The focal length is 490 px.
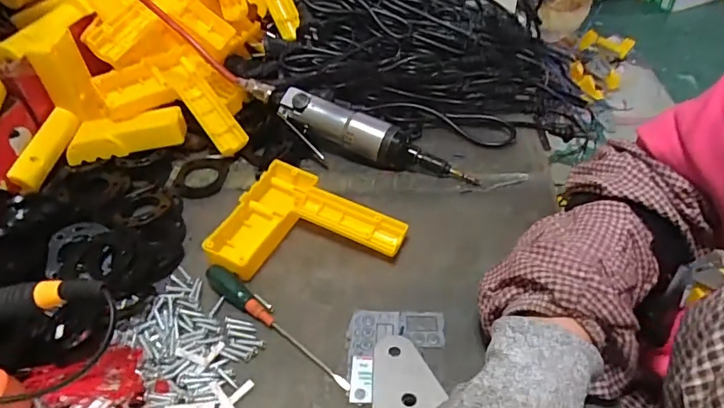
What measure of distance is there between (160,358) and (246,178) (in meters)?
0.200

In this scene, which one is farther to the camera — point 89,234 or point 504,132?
point 504,132

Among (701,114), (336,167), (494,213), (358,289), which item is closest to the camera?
(701,114)

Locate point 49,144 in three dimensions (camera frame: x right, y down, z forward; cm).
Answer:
(-30.4, -5.7, 46.4)

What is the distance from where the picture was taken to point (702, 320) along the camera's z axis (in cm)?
28.2

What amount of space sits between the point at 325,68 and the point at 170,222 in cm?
24.2

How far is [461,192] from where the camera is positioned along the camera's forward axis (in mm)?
465

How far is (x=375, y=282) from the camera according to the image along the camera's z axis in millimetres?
396

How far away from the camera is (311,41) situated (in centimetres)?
56.3

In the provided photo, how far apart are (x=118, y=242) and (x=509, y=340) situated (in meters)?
0.316

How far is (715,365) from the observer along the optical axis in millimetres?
252

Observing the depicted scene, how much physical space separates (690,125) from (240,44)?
490mm

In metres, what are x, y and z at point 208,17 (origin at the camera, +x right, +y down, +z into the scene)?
(-0.180, -0.219, 0.565)

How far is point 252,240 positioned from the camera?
1.393 feet

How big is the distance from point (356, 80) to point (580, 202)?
0.924ft

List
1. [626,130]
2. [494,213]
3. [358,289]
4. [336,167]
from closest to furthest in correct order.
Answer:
[358,289], [494,213], [336,167], [626,130]

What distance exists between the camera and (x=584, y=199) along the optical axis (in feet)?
1.216

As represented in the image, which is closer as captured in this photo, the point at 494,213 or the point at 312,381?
the point at 312,381

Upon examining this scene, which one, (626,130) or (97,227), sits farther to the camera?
(626,130)

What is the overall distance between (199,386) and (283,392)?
5.7 centimetres

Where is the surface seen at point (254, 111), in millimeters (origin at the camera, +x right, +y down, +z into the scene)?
(-119, -102, 534)

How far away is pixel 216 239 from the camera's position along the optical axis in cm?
39.9

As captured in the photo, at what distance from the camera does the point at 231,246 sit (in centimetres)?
41.8
